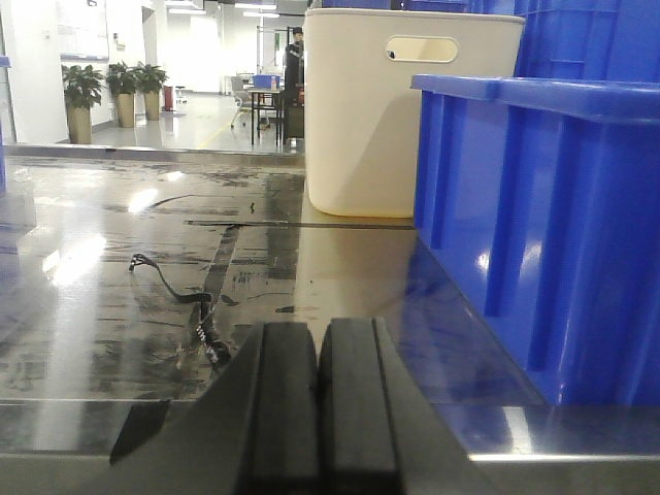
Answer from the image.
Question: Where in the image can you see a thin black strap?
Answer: (180, 300)

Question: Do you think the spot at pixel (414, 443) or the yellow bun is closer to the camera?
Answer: not visible

